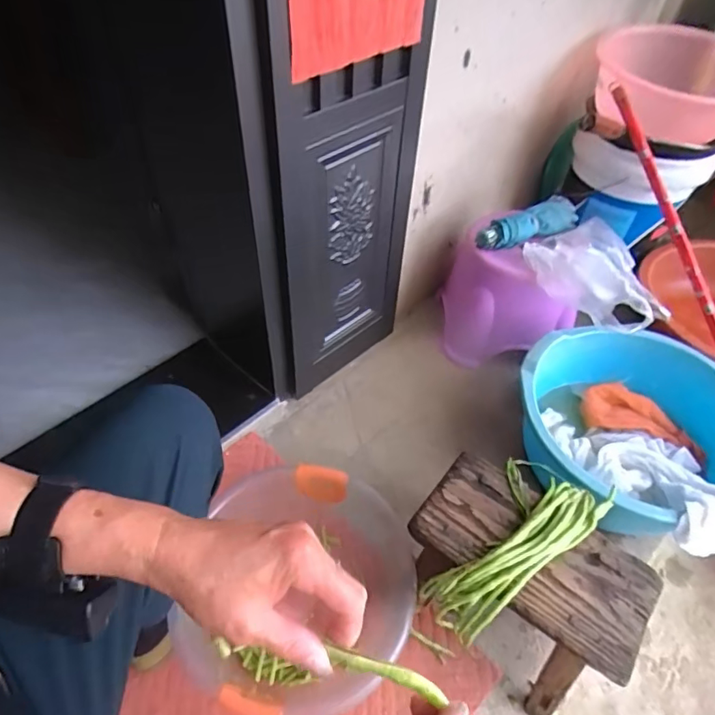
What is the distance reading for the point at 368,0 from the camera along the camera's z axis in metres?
0.478

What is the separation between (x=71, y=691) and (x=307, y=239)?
524 mm

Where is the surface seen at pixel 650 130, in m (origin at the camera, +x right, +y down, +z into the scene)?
(0.435, -0.336, 0.781)

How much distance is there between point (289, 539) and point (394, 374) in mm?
670

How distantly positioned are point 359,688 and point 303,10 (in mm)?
689

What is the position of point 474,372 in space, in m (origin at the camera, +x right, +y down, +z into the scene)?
(0.213, 0.029, 0.934)

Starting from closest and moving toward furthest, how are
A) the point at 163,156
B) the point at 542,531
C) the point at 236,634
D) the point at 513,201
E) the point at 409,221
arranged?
the point at 236,634, the point at 542,531, the point at 163,156, the point at 409,221, the point at 513,201

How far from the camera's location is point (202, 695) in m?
0.658

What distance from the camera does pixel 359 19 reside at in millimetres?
481

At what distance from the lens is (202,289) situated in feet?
2.899

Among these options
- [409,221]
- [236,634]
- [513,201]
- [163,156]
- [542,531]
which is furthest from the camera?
[513,201]

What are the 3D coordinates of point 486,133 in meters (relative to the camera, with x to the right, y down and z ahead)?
(0.194, -0.338, 0.788)

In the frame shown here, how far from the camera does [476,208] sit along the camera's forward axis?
2.994ft

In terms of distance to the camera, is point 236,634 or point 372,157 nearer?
point 236,634

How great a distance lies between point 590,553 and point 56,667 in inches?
21.46

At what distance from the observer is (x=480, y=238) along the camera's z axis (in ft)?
2.680

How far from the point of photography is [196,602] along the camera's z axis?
0.874ft

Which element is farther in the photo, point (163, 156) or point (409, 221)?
point (409, 221)

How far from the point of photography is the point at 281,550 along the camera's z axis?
281mm

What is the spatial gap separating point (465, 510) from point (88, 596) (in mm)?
447

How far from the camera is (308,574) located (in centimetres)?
27.9

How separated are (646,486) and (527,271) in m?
0.372

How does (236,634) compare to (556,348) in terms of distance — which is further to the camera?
(556,348)
